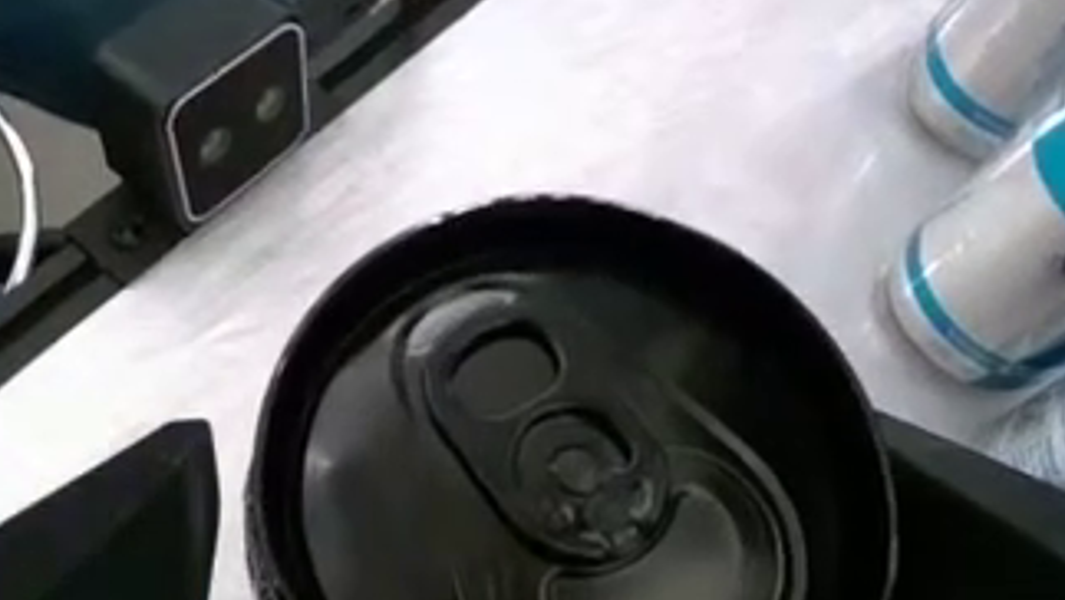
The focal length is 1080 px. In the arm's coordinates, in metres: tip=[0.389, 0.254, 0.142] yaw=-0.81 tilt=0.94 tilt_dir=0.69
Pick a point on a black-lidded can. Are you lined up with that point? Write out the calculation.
Black-lidded can: pixel (575, 499)
Going straight down, the gripper lands at: (523, 482)
Offset right in the image ≈ 0.002 m
Offset up in the image ≈ -0.008 m
Image right, in the arm's axes = (cos(yaw), sin(yaw)) = (cos(-0.81), sin(-0.81)) = (0.689, -0.724)
Image up, in the arm's axes = (-sin(yaw), cos(yaw)) = (0.724, 0.689)
Move = offset right * image right + offset up * image up = 0.002 * (0.689, -0.724) + (-0.008) * (0.724, 0.689) = (-0.004, -0.007) m
Target = tip + move = (0.389, 0.254) + (-0.004, -0.007) = (0.385, 0.247) m
Distance to move = sqrt((-0.004)^2 + (-0.007)^2) = 0.008 m
Lined up (within 0.02 m)? 0.008 < 0.02, so yes
